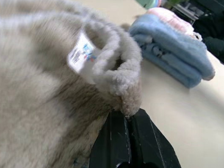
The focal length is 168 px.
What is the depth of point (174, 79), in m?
0.27
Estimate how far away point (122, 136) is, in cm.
6.8
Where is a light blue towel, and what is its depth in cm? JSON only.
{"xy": [173, 49], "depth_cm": 25.7}
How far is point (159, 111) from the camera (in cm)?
18.1
